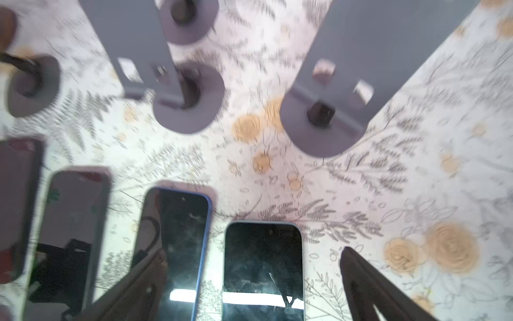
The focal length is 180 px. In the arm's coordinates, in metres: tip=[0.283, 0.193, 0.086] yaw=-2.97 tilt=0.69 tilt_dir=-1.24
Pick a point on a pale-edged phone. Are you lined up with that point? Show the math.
Pale-edged phone: at (262, 264)
Where the gripper would land, going straight down: (262, 231)
Gap right in the picture ≈ -0.001 m
Gap up in the picture ≈ -0.027 m
Picture right, in the arm's axes = (cos(yaw), sin(yaw)) = (cos(-2.97), sin(-2.97)) = (-0.985, -0.171)
Picture up, in the arm's axes = (-sin(yaw), cos(yaw)) = (0.171, -0.985)
Move = gap right × picture right + gap up × picture up = -0.001 × (-0.985, -0.171) + (-0.027) × (0.171, -0.985) = (-0.004, 0.027) m
Target = tip + move = (0.283, 0.193) + (-0.004, 0.027) = (0.279, 0.220) m
Distance to move = √((-0.004)² + 0.027²) = 0.027 m
Lined up (within 0.02 m)? 0.027 ≥ 0.02, so no
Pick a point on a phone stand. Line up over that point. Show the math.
Phone stand: at (346, 83)
Where the gripper would land, going straight down: (262, 231)
Gap right in the picture ≈ 0.062 m
Gap up in the picture ≈ 0.097 m
Picture right, in the arm's axes = (cos(yaw), sin(yaw)) = (cos(-2.97), sin(-2.97)) = (-0.985, -0.171)
Picture up, in the arm's axes = (-sin(yaw), cos(yaw)) = (0.171, -0.985)
Move = gap right × picture right + gap up × picture up = 0.062 × (-0.985, -0.171) + 0.097 × (0.171, -0.985) = (-0.044, -0.106) m
Target = tip + move = (0.283, 0.193) + (-0.044, -0.106) = (0.239, 0.087) m
Distance to move = √((-0.044)² + (-0.106)²) = 0.115 m
Lined up before moving (within 0.02 m)? 0.115 ≥ 0.02, so no
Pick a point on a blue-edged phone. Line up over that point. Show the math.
Blue-edged phone: at (178, 236)
Where the gripper would land, going straight down: (262, 231)
Gap right in the picture ≈ -0.082 m
Gap up in the picture ≈ -0.005 m
Picture right, in the arm's axes = (cos(yaw), sin(yaw)) = (cos(-2.97), sin(-2.97)) = (-0.985, -0.171)
Picture up, in the arm's axes = (-sin(yaw), cos(yaw)) = (0.171, -0.985)
Move = gap right × picture right + gap up × picture up = -0.082 × (-0.985, -0.171) + (-0.005) × (0.171, -0.985) = (0.080, 0.019) m
Target = tip + move = (0.283, 0.193) + (0.080, 0.019) = (0.363, 0.212) m
Distance to move = √(0.080² + 0.019²) = 0.082 m
Lined up before moving (within 0.02 m)? 0.082 ≥ 0.02, so no
